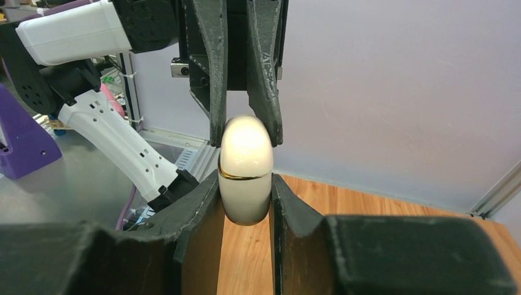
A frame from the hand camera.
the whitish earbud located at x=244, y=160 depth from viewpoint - 4.0 in.
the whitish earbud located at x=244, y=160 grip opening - 0.8 in.
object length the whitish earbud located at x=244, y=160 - 1.9 in.
